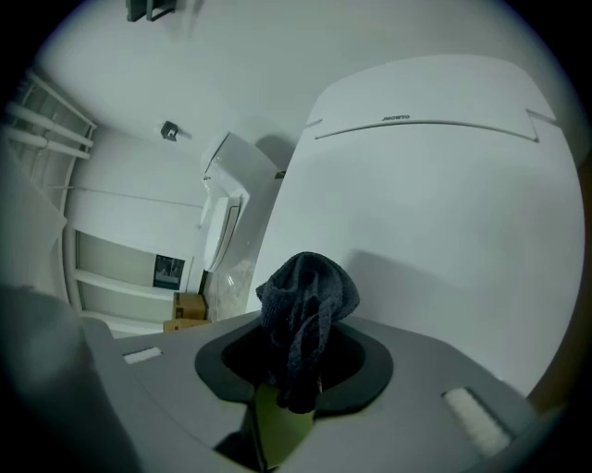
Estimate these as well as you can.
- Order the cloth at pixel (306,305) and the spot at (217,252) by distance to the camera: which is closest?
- The cloth at pixel (306,305), I think.
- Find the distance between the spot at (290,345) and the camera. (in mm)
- Roughly 70mm.
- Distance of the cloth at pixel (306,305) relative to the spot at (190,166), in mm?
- That's roughly 2614mm.
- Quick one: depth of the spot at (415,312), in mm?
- The camera is 82mm from the spot at (415,312).
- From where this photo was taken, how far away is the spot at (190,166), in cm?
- I'd say 171.1cm.
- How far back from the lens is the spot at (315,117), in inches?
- That's 9.0in.
